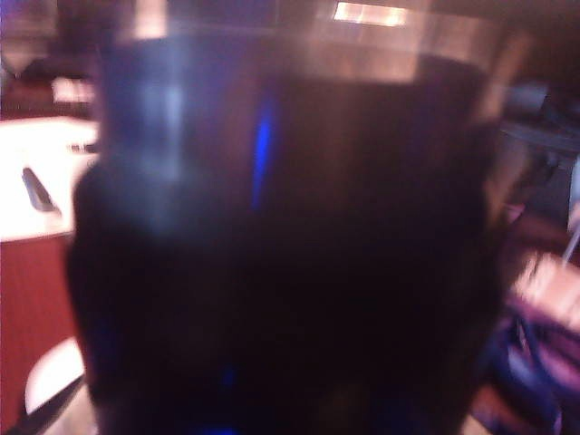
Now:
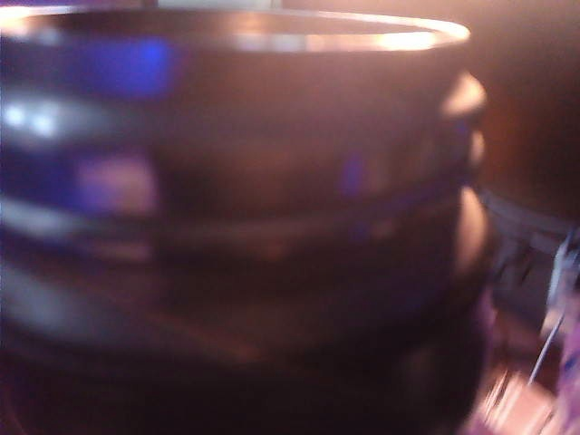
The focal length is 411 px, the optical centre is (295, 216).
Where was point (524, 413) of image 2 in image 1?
[561, 289]
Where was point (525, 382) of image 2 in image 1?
[558, 264]
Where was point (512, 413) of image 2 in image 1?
[548, 289]
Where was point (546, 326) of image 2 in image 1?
[574, 220]
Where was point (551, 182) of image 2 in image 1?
out of view
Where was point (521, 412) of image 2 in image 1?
[558, 289]
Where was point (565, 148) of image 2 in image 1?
out of view
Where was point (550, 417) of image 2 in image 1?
out of view
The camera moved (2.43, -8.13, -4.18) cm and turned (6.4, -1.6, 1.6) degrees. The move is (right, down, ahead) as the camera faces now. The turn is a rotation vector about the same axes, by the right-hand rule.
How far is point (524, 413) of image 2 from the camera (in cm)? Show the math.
In image 1: (561, 289)
Lens distortion: small
Without the rotation = (561, 289) rotated by (-6.4, 1.6, -1.6) degrees = (588, 331)
Disparity in y = 331 − 413 = -82 px
Pixels from centre = 331 − 216 = 115 px
Depth = (focal length × move down − pixels from centre × move ahead) / disparity = (411 × (-8.13) − 115 × (-4.18)) / (-82) = (-3341.43 − (-480.7)) / (-82) = -2860.73 / (-82) = 34.9 cm
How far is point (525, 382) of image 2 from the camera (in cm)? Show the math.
In image 1: (558, 264)
Lens distortion: small
Without the rotation = (558, 264) rotated by (-6.4, 1.6, -1.6) degrees = (582, 305)
Disparity in y = 305 − 382 = -77 px
Pixels from centre = 305 − 216 = 89 px
Depth = (focal length × move down − pixels from centre × move ahead) / disparity = (411 × (-8.13) − 89 × (-4.18)) / (-77) = (-3341.43 − (-372.02)) / (-77) = -2969.41 / (-77) = 38.6 cm
